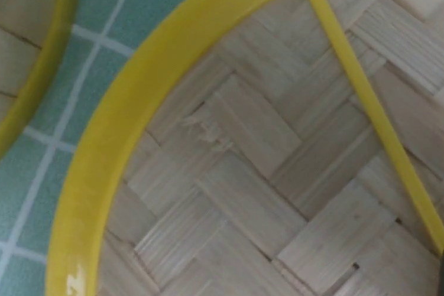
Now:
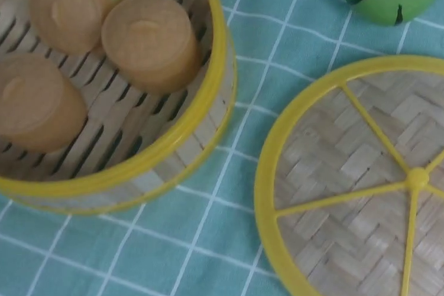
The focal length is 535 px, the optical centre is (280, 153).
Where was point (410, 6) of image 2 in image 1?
out of view
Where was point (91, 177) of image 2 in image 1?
out of view
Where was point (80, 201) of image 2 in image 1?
out of view
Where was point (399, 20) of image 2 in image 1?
out of view
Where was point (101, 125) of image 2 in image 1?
out of view
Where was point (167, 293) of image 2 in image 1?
out of view
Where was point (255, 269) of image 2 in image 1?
out of view
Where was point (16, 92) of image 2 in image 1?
out of view
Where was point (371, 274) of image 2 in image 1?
out of view
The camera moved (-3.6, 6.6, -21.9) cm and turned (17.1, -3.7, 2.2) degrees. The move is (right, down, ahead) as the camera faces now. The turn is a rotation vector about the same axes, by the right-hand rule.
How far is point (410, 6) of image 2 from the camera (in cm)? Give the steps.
In image 1: out of view, so can't triangulate
Depth by eye ≈ 39.2 cm
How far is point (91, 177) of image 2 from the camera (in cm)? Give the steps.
In image 1: out of view, so can't triangulate
Depth by eye ≈ 34.7 cm
